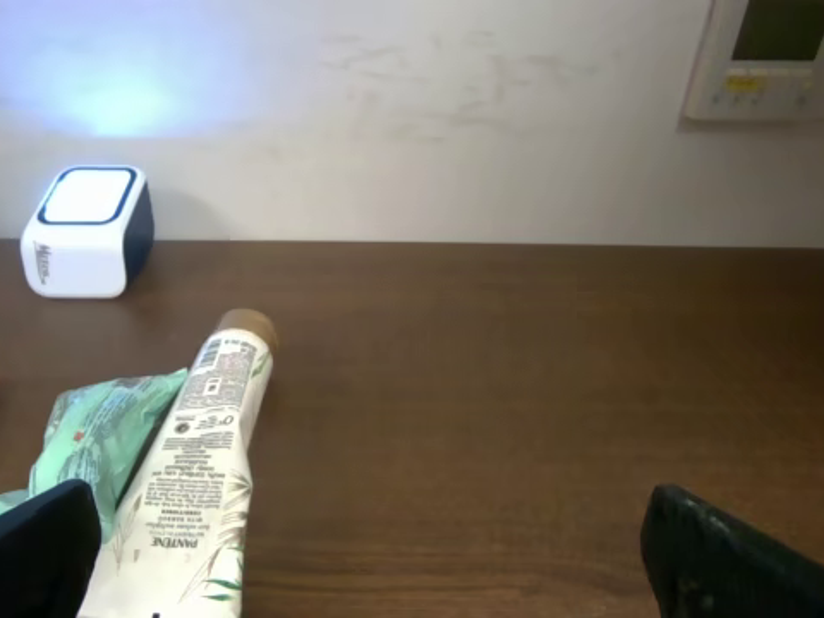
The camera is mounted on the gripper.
### How far is the green packet at (107, 414) from my fingertips?
approx. 24.4 cm

